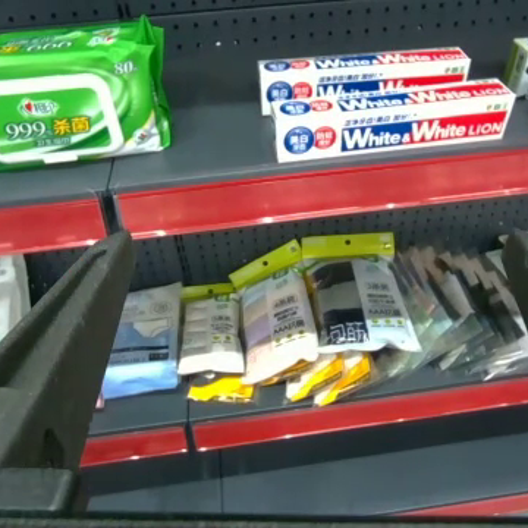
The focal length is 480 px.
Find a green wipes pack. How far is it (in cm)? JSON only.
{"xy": [43, 96], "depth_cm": 39.0}
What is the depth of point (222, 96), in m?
0.540
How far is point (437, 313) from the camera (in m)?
0.745
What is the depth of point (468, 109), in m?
0.414
